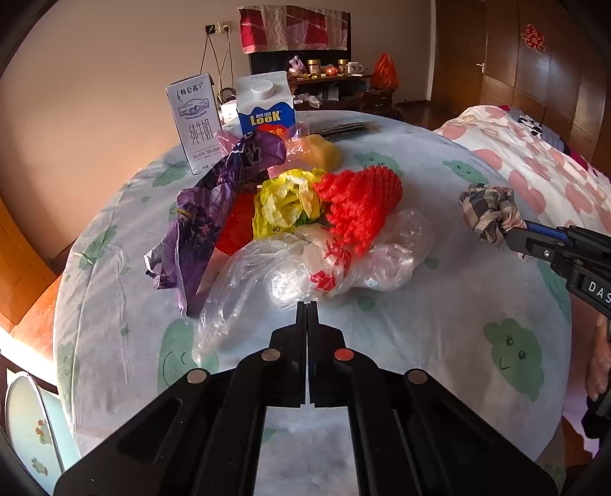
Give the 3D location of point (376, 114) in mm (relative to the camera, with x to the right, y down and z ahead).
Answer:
(612, -1178, 1730)

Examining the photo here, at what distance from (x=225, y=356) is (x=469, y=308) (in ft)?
0.53

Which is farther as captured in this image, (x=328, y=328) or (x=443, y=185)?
(x=443, y=185)

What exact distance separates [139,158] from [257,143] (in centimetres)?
157.3

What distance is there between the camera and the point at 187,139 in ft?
0.81

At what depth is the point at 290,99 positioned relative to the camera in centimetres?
25.3

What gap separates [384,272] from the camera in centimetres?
12.5

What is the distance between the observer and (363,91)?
1488 millimetres

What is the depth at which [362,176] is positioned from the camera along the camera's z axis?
0.12 metres

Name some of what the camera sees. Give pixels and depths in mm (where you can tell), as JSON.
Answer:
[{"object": "basin", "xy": [27, 424]}, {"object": "clear plastic bag", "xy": [328, 263]}, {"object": "yellow wrapper", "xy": [286, 202], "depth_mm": 144}, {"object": "round table", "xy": [439, 336], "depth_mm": 121}, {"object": "purple wrapper", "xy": [214, 214], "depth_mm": 138}, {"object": "red foam net", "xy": [363, 206]}]

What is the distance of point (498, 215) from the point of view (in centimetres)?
12.9

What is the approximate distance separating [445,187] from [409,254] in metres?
0.15

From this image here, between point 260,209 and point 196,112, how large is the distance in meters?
0.19

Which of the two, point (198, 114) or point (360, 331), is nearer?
point (360, 331)

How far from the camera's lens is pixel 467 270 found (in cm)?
15.1

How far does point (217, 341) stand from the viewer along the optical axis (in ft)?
0.43

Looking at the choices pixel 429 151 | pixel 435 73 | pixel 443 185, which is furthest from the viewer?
pixel 435 73

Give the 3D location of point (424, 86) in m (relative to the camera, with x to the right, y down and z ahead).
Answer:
(1.832, -2.541, 2.624)
